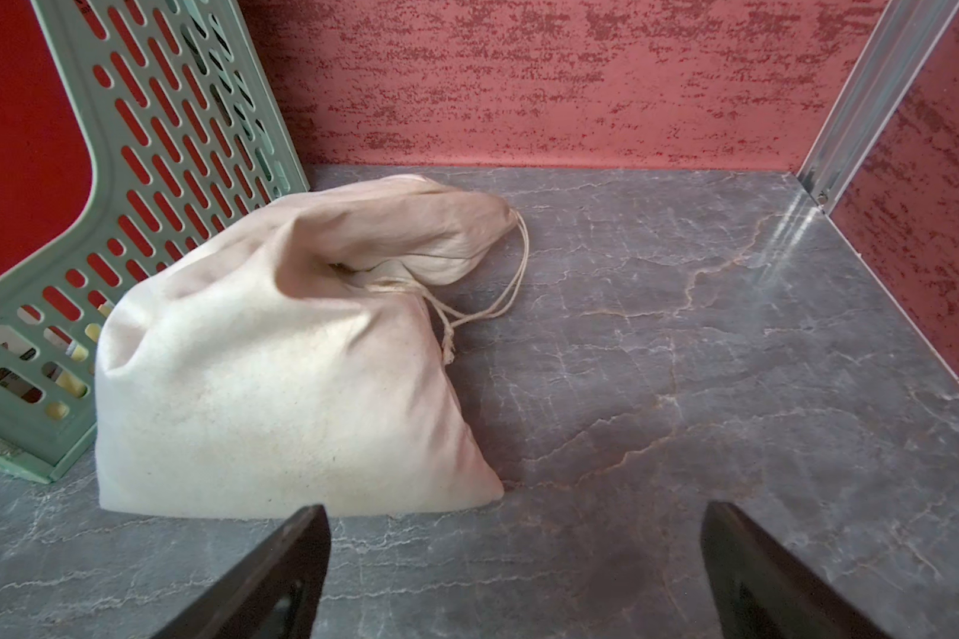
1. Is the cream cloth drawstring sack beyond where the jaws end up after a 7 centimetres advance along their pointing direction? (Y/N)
N
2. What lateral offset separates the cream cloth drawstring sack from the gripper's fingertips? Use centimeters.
8.0 centimetres left
